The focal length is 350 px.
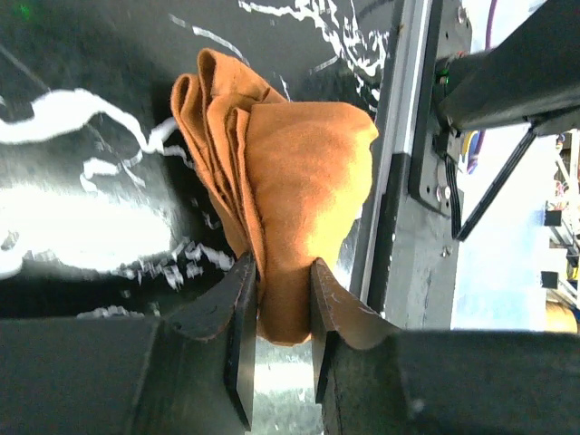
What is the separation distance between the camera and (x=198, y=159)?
0.132m

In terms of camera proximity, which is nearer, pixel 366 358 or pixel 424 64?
pixel 366 358

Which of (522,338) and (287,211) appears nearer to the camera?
(522,338)

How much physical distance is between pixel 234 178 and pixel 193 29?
0.221ft

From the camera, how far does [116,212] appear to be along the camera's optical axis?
0.126 m

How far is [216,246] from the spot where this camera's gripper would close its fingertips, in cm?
3.3

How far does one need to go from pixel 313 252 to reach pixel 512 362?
0.101 metres

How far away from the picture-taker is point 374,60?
244 mm

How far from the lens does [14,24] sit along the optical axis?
0.347 ft

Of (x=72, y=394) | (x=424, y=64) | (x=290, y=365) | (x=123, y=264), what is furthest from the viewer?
(x=424, y=64)

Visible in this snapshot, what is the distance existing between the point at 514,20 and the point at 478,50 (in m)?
0.164

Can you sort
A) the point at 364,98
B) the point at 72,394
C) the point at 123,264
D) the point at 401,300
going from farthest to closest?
1. the point at 401,300
2. the point at 364,98
3. the point at 123,264
4. the point at 72,394

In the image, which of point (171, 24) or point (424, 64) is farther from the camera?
point (424, 64)

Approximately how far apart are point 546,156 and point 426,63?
1.620 feet

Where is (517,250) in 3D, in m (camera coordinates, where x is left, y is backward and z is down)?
(-0.325, -0.502, 0.043)

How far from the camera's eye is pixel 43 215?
111 mm

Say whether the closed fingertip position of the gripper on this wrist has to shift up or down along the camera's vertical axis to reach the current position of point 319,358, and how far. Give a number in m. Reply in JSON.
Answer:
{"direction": "down", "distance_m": 0.023}

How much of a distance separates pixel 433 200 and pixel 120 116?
241 millimetres

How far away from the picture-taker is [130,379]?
37mm

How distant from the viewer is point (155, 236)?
0.137 metres

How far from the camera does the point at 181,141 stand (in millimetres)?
144

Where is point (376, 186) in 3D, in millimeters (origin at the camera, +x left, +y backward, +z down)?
(-67, -277, -27)

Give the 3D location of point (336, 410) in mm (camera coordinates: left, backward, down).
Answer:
(-9, -70, 38)

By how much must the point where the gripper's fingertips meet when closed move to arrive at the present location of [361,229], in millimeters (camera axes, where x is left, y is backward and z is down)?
(-54, -114, -13)

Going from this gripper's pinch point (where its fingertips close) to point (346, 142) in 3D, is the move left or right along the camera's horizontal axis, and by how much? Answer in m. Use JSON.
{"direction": "right", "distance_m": 0.023}

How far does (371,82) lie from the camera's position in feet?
0.792

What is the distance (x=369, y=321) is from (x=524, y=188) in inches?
21.93
